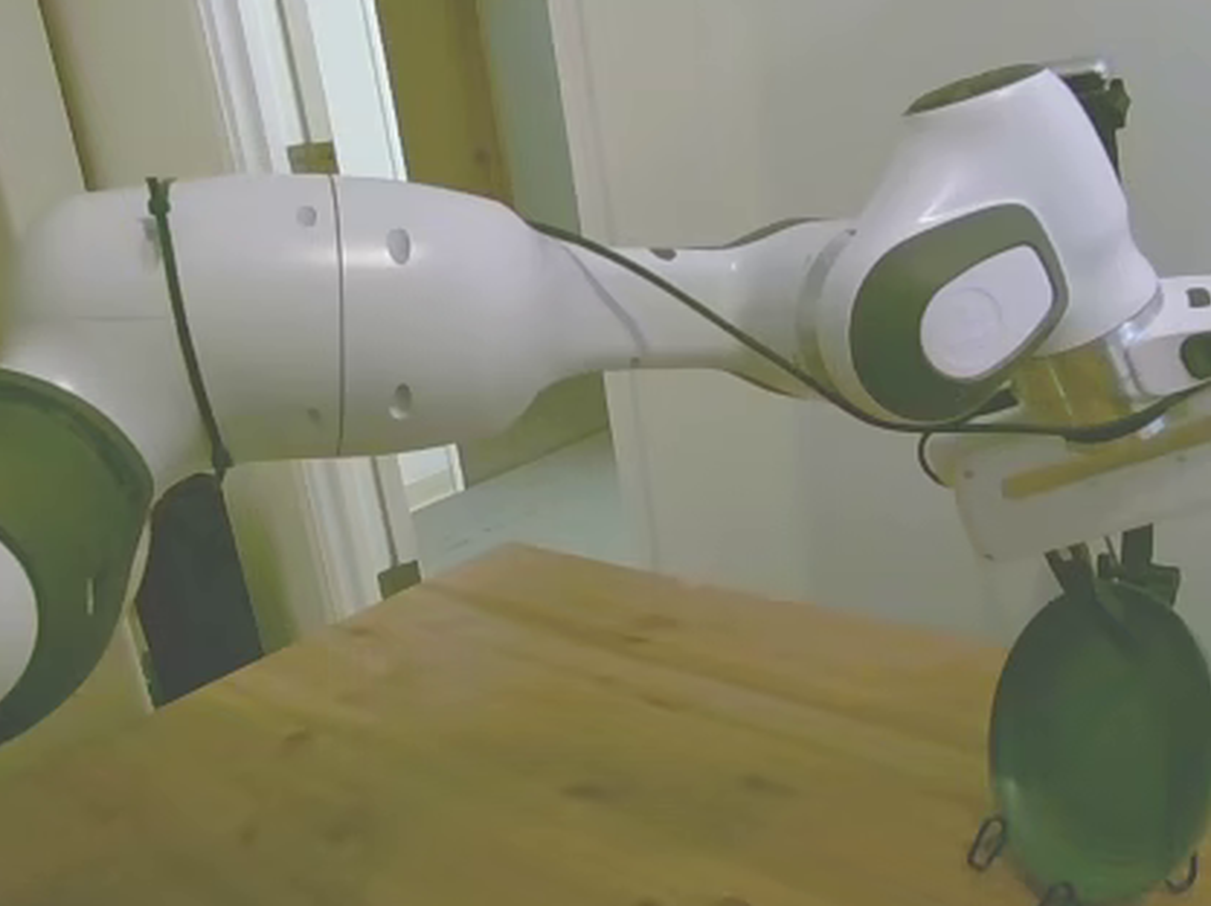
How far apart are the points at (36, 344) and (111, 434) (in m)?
0.04
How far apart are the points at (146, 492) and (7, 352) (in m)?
0.07
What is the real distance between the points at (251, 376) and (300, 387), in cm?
1.7
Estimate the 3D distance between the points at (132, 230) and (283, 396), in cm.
7.4
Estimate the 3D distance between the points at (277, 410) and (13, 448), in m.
0.09
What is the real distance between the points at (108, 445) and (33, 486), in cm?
3.0
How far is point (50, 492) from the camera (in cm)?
34.1
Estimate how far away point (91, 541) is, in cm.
34.8
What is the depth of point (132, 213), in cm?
39.3
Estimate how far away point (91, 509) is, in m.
0.35
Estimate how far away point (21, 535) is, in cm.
33.1
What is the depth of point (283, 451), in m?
0.43
